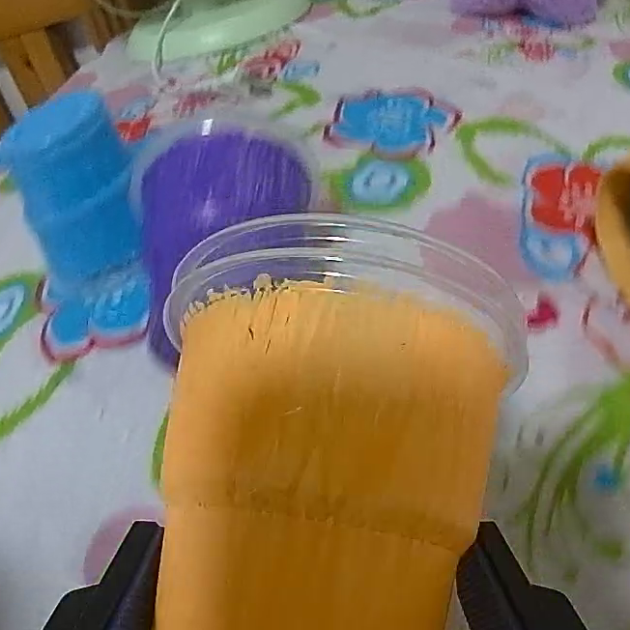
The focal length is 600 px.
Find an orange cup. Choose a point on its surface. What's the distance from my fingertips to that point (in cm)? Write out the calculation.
Where the fingertips would meet: pixel (318, 546), depth ≈ 12.9 cm
Orange cup: pixel (319, 496), depth ≈ 8.6 cm
Ahead = object depth − fingertip depth = 8.6 − 12.9 = -4.3 cm
Right of the fingertips ≈ 0.0 cm
Down from the fingertips ≈ -2.0 cm
Distance = √(ahead² + right² + down²) = √((-4.3)² + 0.0² + (-2.0)²) = 4.7 cm
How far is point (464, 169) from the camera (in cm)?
27.4
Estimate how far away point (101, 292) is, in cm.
26.6
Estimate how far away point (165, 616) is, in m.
0.092
